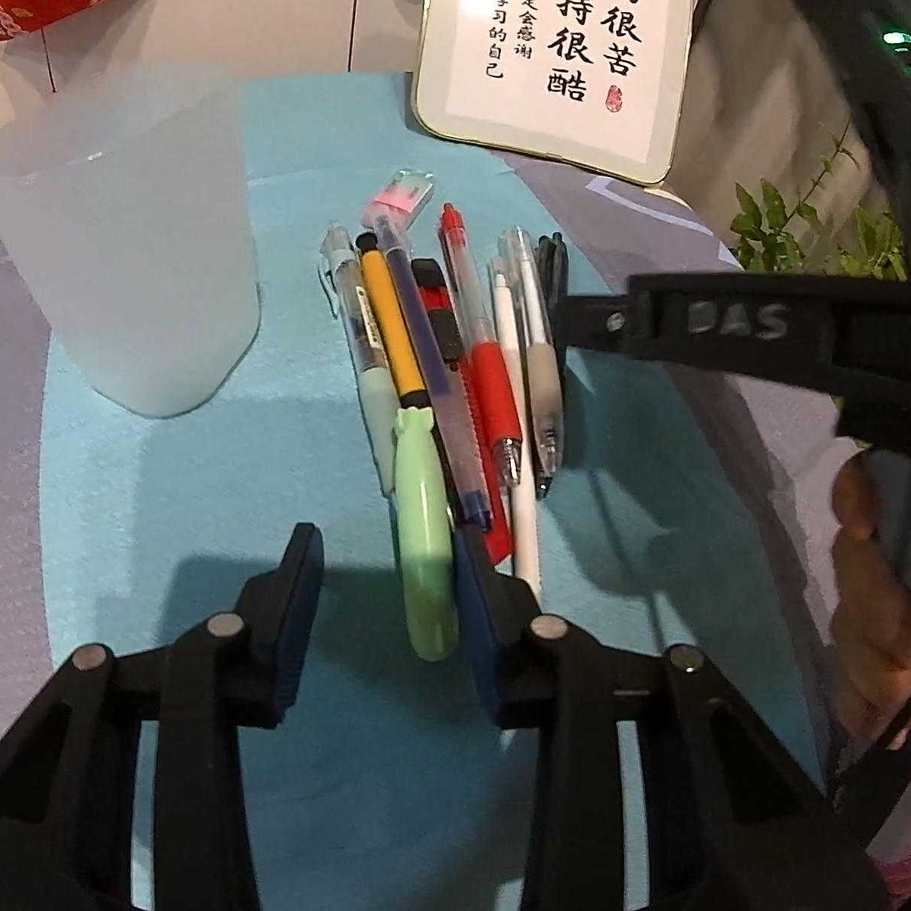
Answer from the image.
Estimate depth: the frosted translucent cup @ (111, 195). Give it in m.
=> 0.072 m
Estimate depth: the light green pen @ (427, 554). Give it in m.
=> 0.114 m
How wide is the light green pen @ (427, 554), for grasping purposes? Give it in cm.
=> 1.4 cm
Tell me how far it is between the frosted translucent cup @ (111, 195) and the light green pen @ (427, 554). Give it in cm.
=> 11.0 cm
